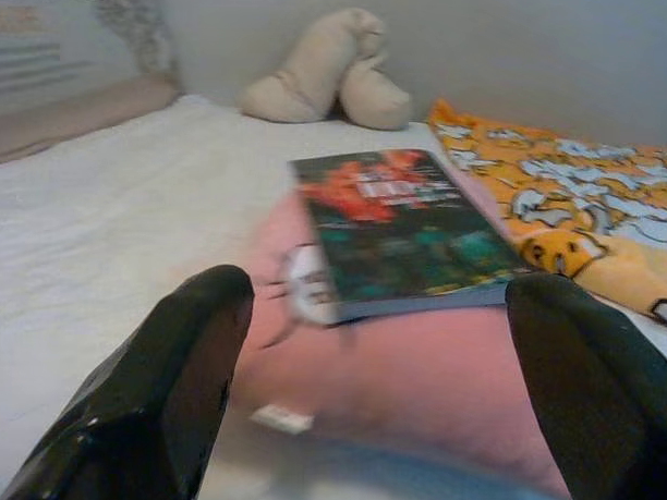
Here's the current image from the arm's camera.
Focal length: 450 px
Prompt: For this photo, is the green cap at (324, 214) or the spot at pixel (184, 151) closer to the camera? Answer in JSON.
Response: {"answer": null}

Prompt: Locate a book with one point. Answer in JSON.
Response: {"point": [398, 232]}

